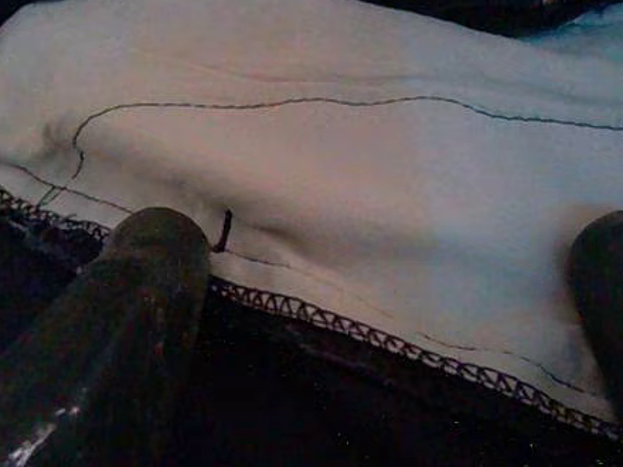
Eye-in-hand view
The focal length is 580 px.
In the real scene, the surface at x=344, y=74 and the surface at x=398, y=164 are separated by two centimetres, point to point.
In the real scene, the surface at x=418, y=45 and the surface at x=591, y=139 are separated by four centimetres, point to point.
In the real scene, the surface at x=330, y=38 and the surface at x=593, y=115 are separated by five centimetres, point to point.
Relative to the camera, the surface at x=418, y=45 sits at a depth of ten centimetres.
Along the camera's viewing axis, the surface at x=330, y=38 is eleven centimetres out.
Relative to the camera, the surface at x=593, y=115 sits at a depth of ten centimetres.
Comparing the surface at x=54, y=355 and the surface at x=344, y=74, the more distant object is the surface at x=344, y=74.
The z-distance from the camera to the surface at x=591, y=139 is ten centimetres.
